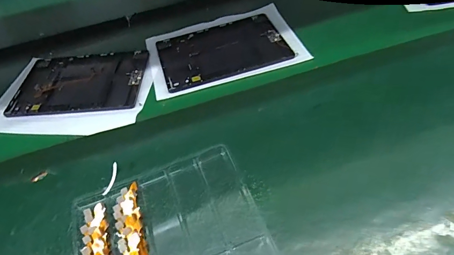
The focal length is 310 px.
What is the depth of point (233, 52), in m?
0.596
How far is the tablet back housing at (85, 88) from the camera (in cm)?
58.4
